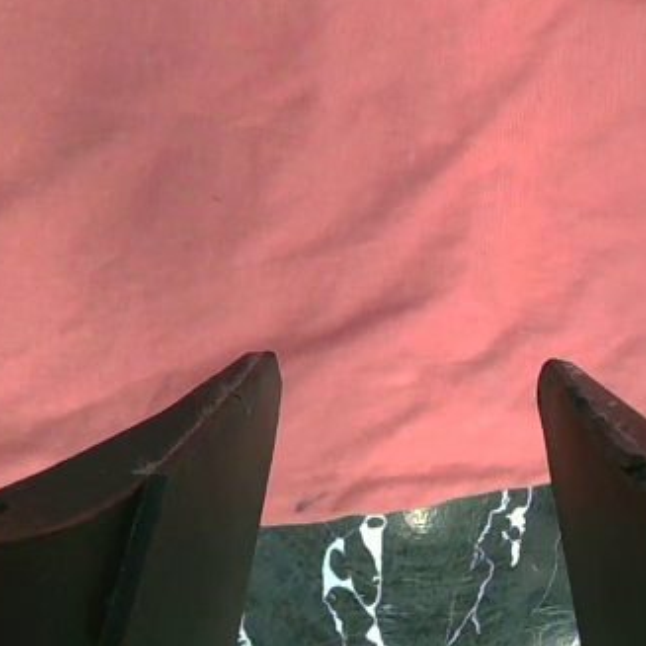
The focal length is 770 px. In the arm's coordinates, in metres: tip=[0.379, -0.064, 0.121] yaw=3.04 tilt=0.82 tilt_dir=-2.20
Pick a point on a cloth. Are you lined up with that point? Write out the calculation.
Cloth: at (425, 97)
Going straight down, the gripper lands at: (249, 284)
Gap right in the picture: about 0.060 m
Gap up in the picture: about 0.059 m
Picture right, in the arm's axes = (cos(yaw), sin(yaw)) = (cos(3.04), sin(3.04)) = (-0.995, 0.101)
Picture up, in the arm's axes = (-sin(yaw), cos(yaw)) = (-0.101, -0.995)
Move = gap right * picture right + gap up * picture up = 0.060 * (-0.995, 0.101) + 0.059 * (-0.101, -0.995) = (-0.066, -0.053) m
Target = tip + move = (0.379, -0.064) + (-0.066, -0.053) = (0.313, -0.117) m
Length of the move = sqrt((-0.066)^2 + (-0.053)^2) = 0.085 m
Lined up (within 0.02 m)? 0.085 >= 0.02, so no
